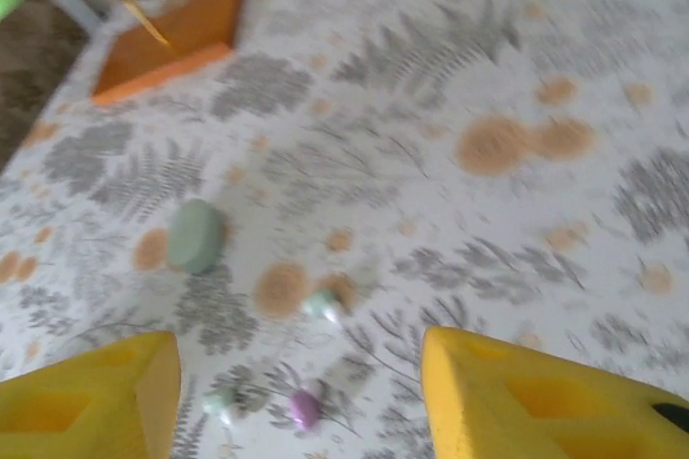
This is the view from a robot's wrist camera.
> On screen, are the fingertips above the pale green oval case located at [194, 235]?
no
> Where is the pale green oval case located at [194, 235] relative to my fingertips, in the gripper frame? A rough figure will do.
left by 8 cm, then down by 14 cm, then forward by 26 cm
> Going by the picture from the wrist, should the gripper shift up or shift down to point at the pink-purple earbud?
down
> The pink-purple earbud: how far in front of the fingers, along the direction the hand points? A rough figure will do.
approx. 13 cm
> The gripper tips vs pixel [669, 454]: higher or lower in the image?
higher
